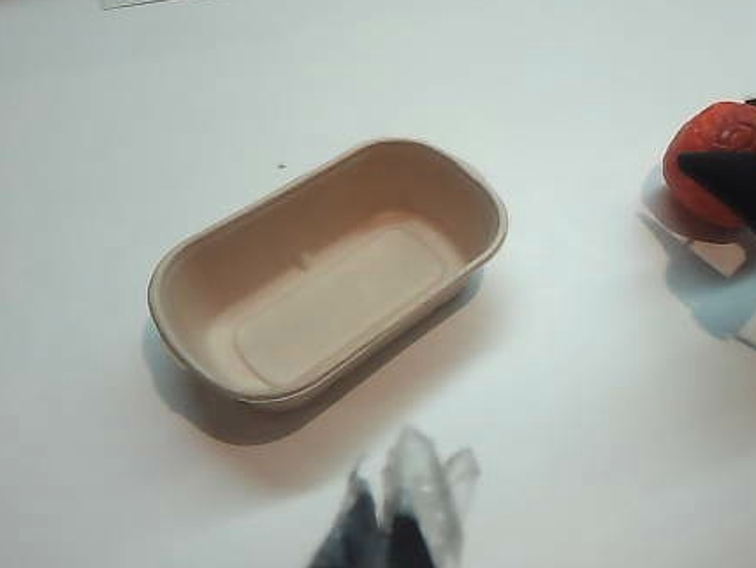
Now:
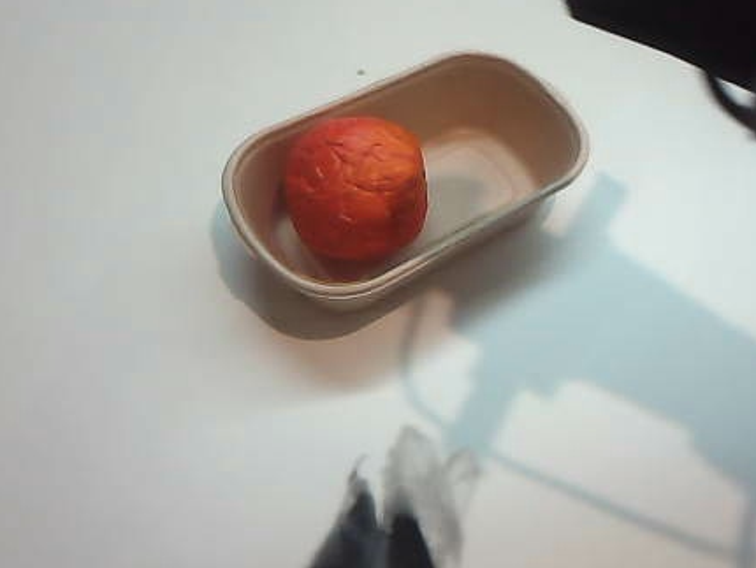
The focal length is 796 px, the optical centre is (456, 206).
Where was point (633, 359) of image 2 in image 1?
[576, 421]
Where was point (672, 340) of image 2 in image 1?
[611, 397]
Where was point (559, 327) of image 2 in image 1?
[502, 399]
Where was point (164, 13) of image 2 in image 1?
[80, 130]
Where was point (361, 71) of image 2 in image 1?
[281, 165]
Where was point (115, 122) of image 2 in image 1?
[36, 246]
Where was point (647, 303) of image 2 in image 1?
[584, 363]
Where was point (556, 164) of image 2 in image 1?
[479, 238]
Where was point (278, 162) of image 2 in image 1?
[204, 271]
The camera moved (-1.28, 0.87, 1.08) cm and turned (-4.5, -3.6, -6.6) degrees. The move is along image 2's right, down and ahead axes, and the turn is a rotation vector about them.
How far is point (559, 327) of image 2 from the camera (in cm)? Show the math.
In image 1: (502, 399)
Lens distortion: small
With the camera's turn undone = (502, 399) rotated by (4.5, 3.6, 6.6) degrees = (532, 342)
Parallax in x = 532 - 559 = -27 px
Pixels from centre = 532 - 456 = 76 px
Depth = (focal length * move right - pixels from centre * move ahead) / parallax = (796 * (-1.28) - 76 * 1.08) / (-27) = (-1018.88 - 82.08) / (-27) = -1100.96 / (-27) = 40.8 cm
